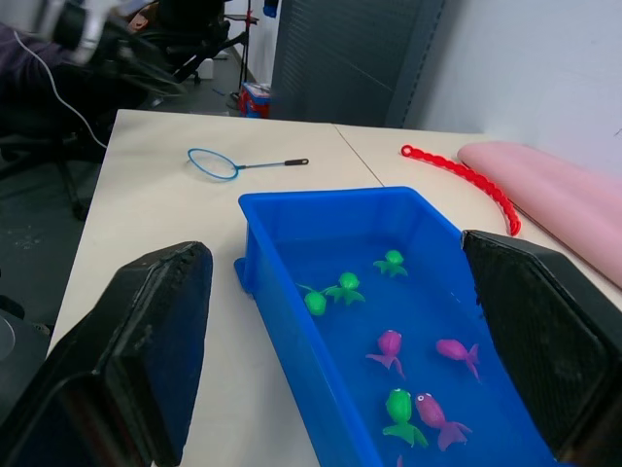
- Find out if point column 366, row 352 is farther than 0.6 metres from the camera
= nope
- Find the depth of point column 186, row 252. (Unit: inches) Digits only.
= 3.3
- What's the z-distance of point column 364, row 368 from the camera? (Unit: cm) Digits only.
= 29.9
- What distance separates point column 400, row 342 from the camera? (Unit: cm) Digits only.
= 31.5
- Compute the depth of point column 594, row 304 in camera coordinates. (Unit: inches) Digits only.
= 2.4
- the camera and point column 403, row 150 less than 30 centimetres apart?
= nope
